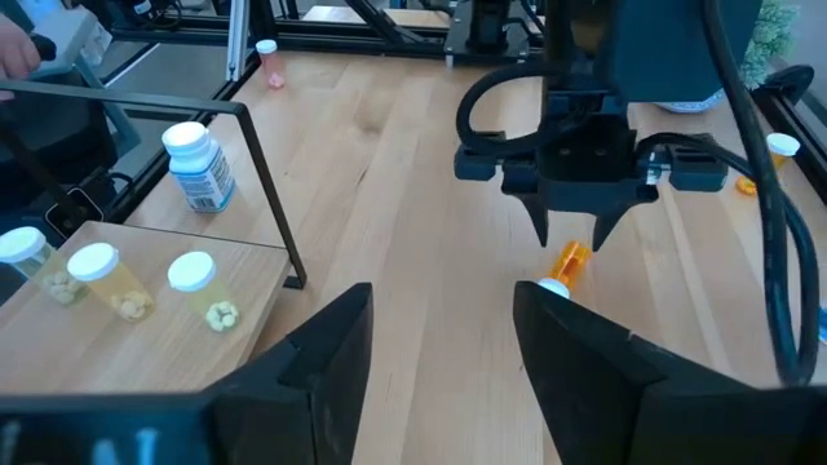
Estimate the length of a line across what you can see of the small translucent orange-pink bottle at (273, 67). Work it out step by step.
True size ≈ 6.4 cm
Edges: (264, 41), (280, 87)
Apparent size = √((280 - 264)² + (87 - 41)²) = 49 px
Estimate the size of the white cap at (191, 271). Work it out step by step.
True size ≈ 2.8 cm
Edges: (168, 271), (215, 271)
Apparent size = 215 - 168 = 47 px
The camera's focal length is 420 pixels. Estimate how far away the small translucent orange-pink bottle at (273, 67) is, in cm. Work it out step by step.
Depth = focal length · true size / apparent size = 420 · 6.4 / 49 = 54.9 cm
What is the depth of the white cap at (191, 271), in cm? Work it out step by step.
Depth = focal length · true size / apparent size = 420 · 2.8 / 47 = 25.0 cm
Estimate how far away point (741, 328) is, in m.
0.332
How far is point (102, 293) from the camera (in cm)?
27.6
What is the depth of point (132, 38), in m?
0.724
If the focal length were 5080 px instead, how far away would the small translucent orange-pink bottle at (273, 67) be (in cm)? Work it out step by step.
Depth = focal length · true size / apparent size = 5080 · 6.4 / 49 = 663.5 cm
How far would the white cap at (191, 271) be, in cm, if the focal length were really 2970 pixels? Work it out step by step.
Depth = focal length · true size / apparent size = 2970 · 2.8 / 47 = 176.9 cm
